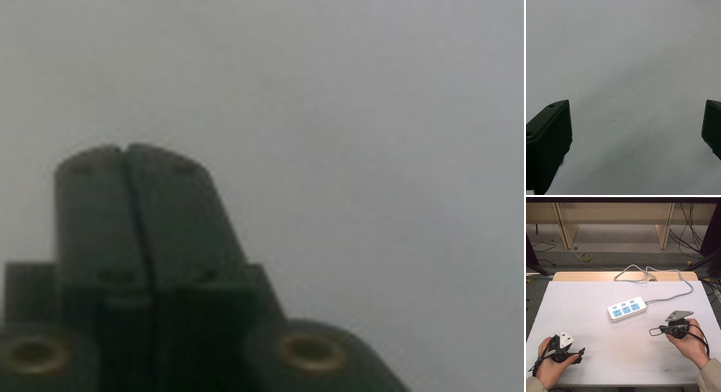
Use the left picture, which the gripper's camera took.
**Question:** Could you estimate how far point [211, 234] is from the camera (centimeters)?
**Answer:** It's about 9 centimeters away.

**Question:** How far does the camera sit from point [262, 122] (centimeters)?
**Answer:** It's roughly 20 centimeters from the lens.

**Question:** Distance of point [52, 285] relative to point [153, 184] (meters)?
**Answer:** 0.02 meters or so.

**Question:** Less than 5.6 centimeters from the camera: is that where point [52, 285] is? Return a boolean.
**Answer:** False

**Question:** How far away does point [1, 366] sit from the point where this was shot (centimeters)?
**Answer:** Maybe 7 centimeters.

